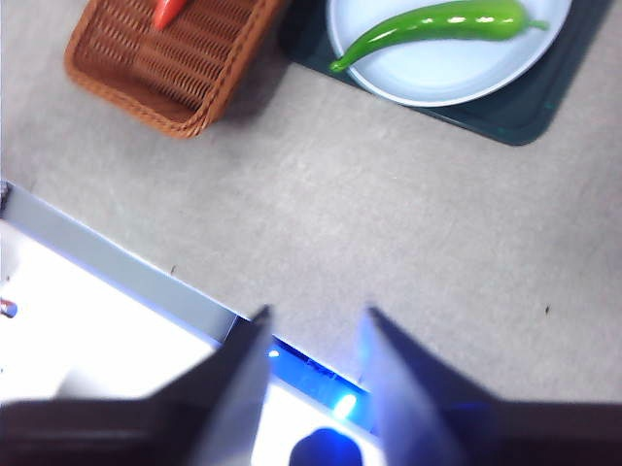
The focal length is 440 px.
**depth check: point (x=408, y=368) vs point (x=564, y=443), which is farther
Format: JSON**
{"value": "point (x=408, y=368)"}

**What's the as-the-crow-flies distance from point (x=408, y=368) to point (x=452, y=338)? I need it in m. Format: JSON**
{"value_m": 0.299}

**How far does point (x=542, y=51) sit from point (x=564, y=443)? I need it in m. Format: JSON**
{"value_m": 0.372}

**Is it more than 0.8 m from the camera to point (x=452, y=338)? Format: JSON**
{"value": false}

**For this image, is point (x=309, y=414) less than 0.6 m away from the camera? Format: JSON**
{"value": true}

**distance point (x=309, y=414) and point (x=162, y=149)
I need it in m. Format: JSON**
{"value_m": 0.312}

